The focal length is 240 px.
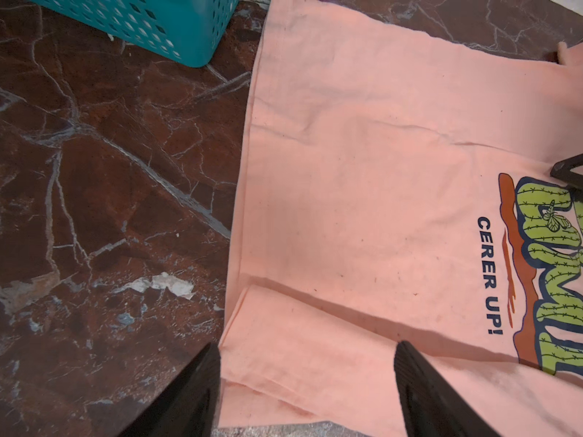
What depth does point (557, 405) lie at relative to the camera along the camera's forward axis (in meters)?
0.20

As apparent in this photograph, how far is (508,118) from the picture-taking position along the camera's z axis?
0.27m

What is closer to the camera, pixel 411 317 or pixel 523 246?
pixel 411 317

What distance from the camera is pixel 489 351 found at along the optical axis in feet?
0.69

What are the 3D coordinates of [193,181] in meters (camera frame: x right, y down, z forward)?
(-0.082, -0.029, 0.214)

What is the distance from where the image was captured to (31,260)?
0.622 feet

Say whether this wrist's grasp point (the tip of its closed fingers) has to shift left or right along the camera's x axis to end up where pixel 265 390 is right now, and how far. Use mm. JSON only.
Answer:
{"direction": "left", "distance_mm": 24}

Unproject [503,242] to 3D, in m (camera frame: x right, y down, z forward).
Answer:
(0.214, 0.023, 0.233)

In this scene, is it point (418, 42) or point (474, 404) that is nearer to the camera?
point (474, 404)

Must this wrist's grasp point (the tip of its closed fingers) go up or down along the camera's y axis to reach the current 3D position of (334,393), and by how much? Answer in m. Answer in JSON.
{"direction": "down", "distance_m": 0.071}

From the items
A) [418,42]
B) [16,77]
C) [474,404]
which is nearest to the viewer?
[474,404]

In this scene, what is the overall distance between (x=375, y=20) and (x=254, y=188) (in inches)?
9.11

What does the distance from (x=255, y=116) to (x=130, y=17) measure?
107 millimetres

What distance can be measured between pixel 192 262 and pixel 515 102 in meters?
0.39

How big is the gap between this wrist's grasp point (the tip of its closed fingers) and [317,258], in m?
0.12

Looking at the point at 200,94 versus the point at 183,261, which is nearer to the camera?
the point at 183,261

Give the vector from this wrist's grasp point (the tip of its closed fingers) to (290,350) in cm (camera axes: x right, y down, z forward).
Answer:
(-0.6, 4.2, 9.1)

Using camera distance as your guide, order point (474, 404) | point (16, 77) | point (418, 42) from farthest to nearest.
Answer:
point (418, 42) → point (16, 77) → point (474, 404)

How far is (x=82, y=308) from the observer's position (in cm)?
18.7

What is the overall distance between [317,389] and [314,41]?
0.30 meters

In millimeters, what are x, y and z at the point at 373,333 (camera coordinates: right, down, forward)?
(67, 87, 195)

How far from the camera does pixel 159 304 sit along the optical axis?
0.630ft

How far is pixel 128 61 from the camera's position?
0.23m

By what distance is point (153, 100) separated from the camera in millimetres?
224

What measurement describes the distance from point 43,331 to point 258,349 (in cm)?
14.8

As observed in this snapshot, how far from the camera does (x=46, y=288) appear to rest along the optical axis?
0.19 m

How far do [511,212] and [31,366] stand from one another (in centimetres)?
42.1
